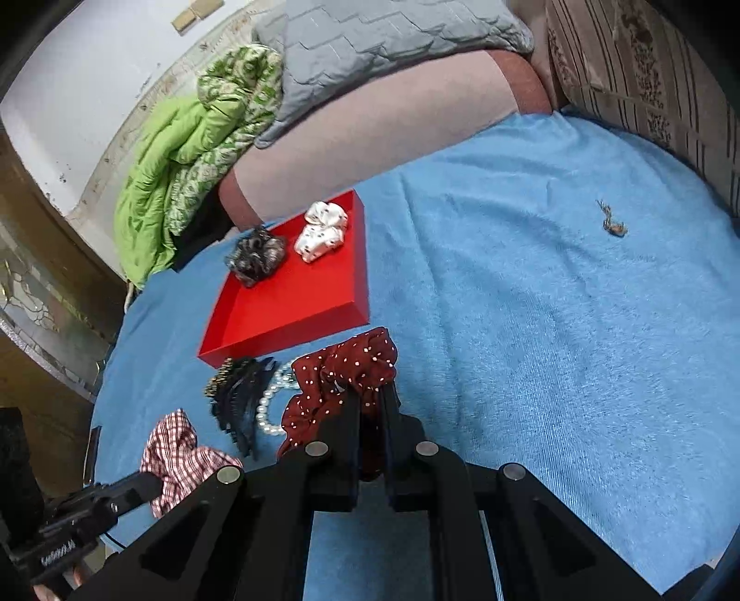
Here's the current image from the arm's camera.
- How far is the blue cloth near 532,301 to the spot at 373,366 (centimetres)? Digits only.
= 16.0
- Camera-to-red tray near 296,296 range (centimetres)? Digits only.
= 35.2
- The blue cloth near 532,301 nearer to the lens than the spot at 265,344?
= yes
- In this picture, how far from the camera is the spot at 466,355 (centimetres)? Digits only.
= 20.9
- What's the z-distance of the spot at 234,416 from the camera (centimetres)? Digits only.
= 24.0
- Work out which of the spot at 460,378 and the spot at 138,209 is closer to the camera.
= spot at 460,378
- Estimate how far from the lens the spot at 373,366 is. [centimetres] Digits only.
= 12.4
- I'd like the distance from the camera to the spot at 403,383. [centimetres] Digits only.
= 21.9
